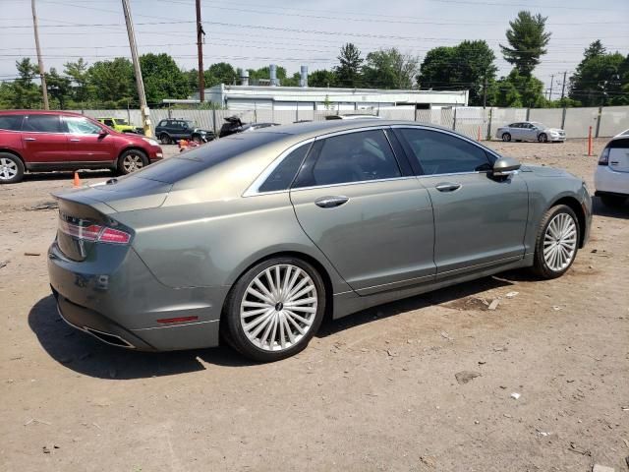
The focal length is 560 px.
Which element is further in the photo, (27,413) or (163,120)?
(163,120)

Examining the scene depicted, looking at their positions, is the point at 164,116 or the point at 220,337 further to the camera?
the point at 164,116

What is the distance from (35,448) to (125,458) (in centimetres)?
48

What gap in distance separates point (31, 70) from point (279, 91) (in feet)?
97.6

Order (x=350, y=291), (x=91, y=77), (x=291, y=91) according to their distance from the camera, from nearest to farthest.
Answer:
(x=350, y=291) < (x=291, y=91) < (x=91, y=77)

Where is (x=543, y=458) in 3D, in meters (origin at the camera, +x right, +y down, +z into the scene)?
(1.10, 1.08, 2.69)

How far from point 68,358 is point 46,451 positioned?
1140 mm

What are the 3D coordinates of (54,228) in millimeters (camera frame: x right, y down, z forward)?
(-3742, -106, 8016)

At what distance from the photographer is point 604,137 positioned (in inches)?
1689

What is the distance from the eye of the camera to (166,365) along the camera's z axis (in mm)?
3725

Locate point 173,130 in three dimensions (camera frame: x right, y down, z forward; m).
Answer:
(-9.35, -7.00, 36.91)

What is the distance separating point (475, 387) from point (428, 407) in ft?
1.29

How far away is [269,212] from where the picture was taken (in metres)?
3.61

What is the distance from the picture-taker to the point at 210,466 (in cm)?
265

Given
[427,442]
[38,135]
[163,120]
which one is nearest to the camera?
[427,442]

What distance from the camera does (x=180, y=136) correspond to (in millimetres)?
36688

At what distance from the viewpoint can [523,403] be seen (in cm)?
319

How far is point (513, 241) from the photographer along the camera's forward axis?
490cm

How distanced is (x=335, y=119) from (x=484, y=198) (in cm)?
140

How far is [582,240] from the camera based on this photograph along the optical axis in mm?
5582

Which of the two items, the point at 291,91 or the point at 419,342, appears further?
the point at 291,91

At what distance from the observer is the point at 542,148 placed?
27344mm

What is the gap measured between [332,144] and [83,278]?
1937 millimetres
